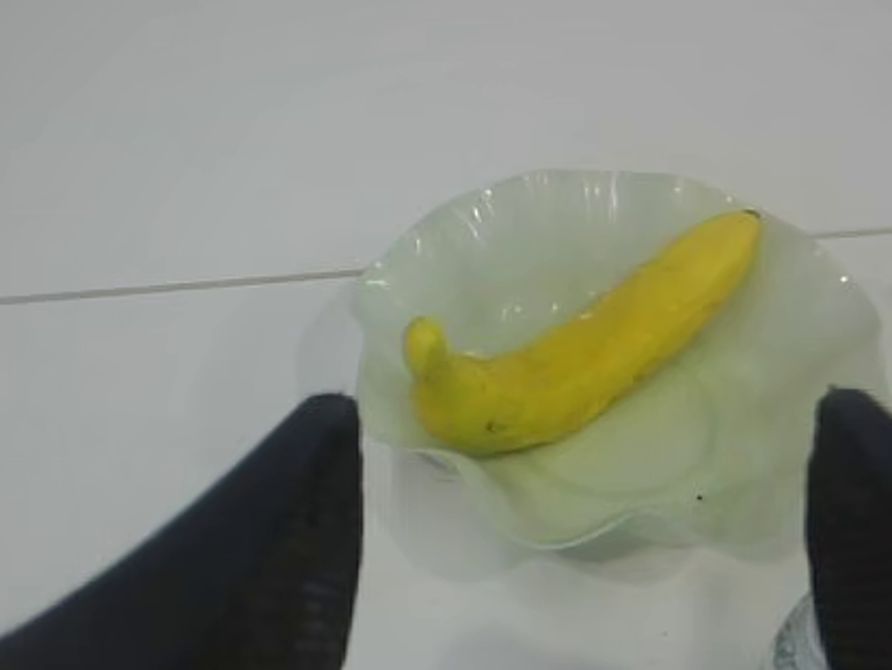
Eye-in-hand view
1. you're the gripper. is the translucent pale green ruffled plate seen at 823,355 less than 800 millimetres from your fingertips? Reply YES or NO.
YES
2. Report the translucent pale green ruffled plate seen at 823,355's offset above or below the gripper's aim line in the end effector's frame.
down: 153 millimetres
